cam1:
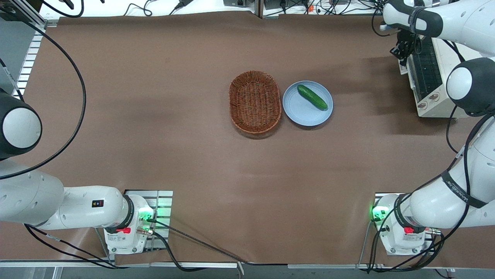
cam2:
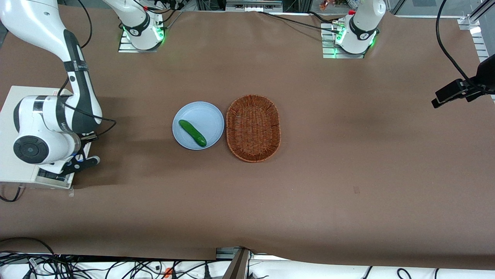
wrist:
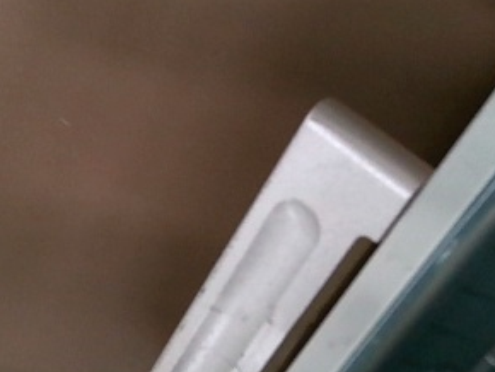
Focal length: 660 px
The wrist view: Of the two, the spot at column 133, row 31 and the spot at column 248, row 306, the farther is the spot at column 133, row 31.
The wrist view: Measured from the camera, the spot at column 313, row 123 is 17.3 centimetres away.
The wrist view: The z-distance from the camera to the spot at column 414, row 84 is 27.9 centimetres.
